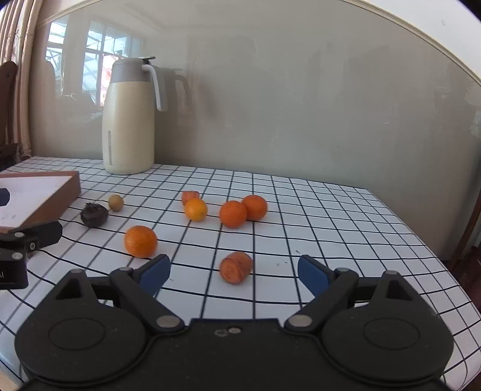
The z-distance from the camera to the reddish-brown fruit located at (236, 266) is 8.7 inches.
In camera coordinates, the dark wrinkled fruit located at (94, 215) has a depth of 10.9 inches.
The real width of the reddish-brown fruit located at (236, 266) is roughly 1.4 inches.
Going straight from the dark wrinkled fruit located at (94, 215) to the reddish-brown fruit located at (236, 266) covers 8.5 inches.
